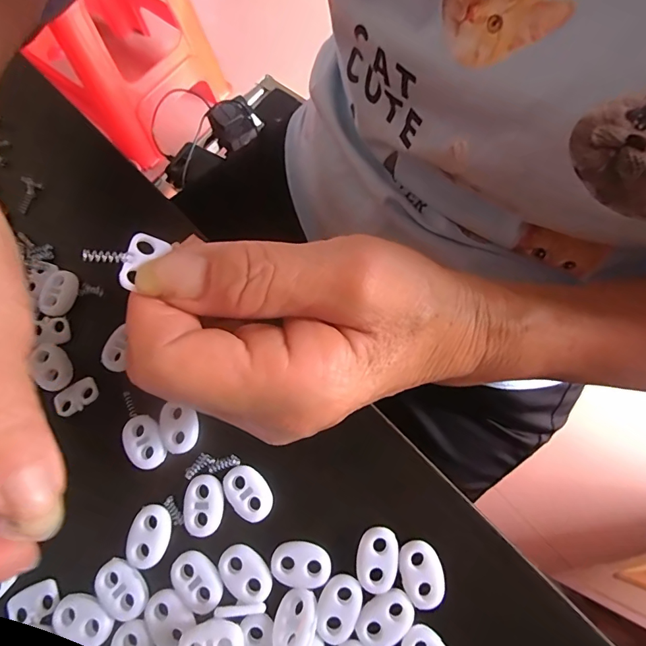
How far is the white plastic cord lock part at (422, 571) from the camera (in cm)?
16.0
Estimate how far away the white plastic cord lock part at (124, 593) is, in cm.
16.2
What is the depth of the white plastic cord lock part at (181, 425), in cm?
18.0
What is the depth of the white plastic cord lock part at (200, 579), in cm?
16.2
